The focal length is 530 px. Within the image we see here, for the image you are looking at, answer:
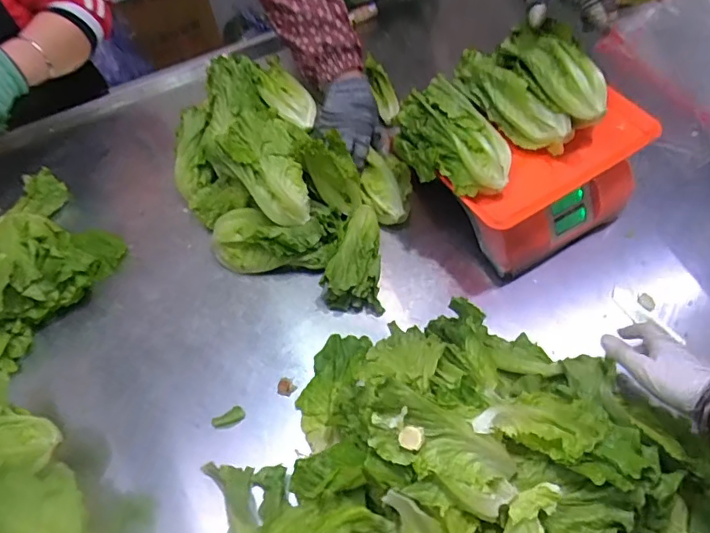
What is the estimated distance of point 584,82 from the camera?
0.638 metres

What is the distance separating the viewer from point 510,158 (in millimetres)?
672

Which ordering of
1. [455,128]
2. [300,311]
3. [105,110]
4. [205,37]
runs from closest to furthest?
[455,128] < [300,311] < [105,110] < [205,37]

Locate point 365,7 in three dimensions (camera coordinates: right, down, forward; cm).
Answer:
(2.1, -48.6, 99.5)

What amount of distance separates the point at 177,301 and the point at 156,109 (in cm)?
42.5

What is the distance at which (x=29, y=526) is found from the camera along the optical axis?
481 mm

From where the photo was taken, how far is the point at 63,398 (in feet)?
2.239

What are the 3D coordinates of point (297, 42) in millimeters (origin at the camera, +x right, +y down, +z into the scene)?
(-81, -317, 751)

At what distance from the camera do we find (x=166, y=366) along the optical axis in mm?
688

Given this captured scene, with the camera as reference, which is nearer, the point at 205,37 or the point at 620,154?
the point at 620,154

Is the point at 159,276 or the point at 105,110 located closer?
the point at 159,276

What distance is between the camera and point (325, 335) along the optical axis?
71.3 centimetres

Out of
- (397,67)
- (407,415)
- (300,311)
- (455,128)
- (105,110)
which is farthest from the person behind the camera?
(397,67)

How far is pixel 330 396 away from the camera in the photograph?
644mm

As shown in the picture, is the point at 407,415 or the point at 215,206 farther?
the point at 215,206

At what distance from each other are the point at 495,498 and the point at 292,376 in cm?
30.2

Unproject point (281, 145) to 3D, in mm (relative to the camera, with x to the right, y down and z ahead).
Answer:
(-99, -163, 714)

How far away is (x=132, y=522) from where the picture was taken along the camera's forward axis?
0.591m

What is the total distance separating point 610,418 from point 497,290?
236mm

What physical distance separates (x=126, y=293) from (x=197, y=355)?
14.7 cm

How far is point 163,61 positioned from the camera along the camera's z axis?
168.0 centimetres

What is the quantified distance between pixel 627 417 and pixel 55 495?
58.3cm

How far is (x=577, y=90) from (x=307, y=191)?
14.42 inches
